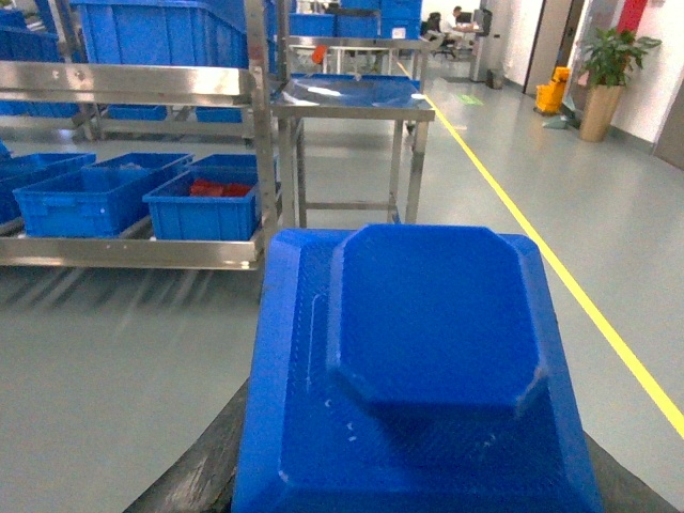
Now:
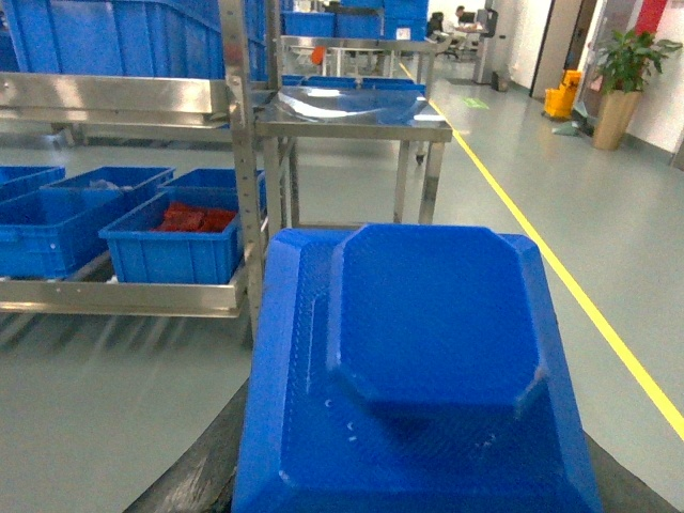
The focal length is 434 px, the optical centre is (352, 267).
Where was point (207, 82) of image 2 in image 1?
[236, 70]
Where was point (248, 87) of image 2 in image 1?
[266, 76]
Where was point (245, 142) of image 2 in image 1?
[264, 122]
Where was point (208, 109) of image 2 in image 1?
[237, 92]
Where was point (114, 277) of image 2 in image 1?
[153, 236]
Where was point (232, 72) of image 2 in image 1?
[254, 63]
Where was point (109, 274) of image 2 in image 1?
[147, 235]
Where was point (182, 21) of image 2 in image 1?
[215, 23]
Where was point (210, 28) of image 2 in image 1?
[234, 28]
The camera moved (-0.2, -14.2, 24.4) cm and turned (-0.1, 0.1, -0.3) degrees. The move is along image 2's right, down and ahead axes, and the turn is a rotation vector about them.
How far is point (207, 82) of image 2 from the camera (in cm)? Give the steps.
Same point in image 1: (236, 70)
Lens distortion: small
Without the rotation = (236, 70) rotated by (0.1, -0.1, 0.3) degrees = (236, 68)
Parallax in x = 236 - 207 = 29 px
Pixels from centre = 236 - 352 = -116 px
Depth = (focal length × move right - pixels from centre × move ahead) / parallax = (434 × (-0.2) - (-116) × 24.4) / 29 = (-86.8 - (-2830.4)) / 29 = 2743.6 / 29 = 94.6 cm
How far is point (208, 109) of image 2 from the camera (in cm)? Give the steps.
Same point in image 1: (237, 92)
Lens distortion: small
Without the rotation = (237, 92) rotated by (0.1, -0.1, 0.3) degrees = (237, 90)
Parallax in x = 237 - 208 = 29 px
Pixels from centre = 237 - 352 = -115 px
Depth = (focal length × move right - pixels from centre × move ahead) / parallax = (434 × (-0.2) - (-115) × 24.4) / 29 = (-86.8 - (-2806)) / 29 = 2719.2 / 29 = 93.8 cm
